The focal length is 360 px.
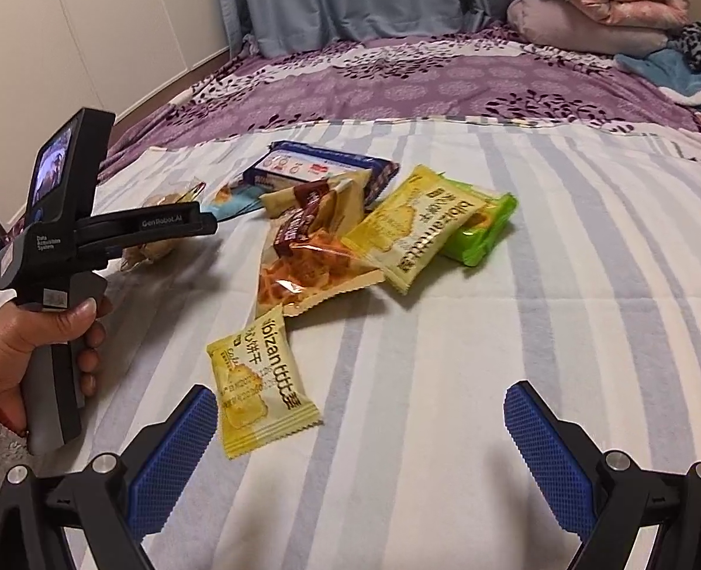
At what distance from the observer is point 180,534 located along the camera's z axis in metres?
0.128

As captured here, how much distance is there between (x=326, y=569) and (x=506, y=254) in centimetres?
20.1

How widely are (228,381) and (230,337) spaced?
3.0 centimetres

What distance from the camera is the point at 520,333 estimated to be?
0.172 metres

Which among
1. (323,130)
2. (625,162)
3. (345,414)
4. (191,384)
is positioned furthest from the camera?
(323,130)

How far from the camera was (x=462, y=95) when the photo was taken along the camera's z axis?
2.119 feet

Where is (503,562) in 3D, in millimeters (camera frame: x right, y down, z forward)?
(58, 109, 100)

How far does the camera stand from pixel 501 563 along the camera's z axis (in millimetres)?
99

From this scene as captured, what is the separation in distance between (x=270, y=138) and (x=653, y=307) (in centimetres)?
63.1

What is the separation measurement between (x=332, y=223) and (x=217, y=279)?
10.2cm

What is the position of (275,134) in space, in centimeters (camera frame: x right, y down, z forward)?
(-14.3, -28.3, 62.9)

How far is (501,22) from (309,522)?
155.5cm

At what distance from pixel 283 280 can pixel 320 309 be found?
0.028 m

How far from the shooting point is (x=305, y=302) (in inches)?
7.93

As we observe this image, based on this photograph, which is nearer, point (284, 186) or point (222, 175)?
point (284, 186)

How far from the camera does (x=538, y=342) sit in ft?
0.545

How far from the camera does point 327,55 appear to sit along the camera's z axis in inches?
42.45

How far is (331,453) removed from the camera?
5.92 inches

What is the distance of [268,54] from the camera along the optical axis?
1.243 meters

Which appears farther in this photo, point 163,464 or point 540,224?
point 540,224

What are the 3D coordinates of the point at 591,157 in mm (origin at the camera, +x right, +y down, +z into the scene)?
(260, -138, 308)

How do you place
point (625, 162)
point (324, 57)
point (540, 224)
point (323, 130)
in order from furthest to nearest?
point (324, 57), point (323, 130), point (625, 162), point (540, 224)

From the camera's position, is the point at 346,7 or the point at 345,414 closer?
the point at 345,414
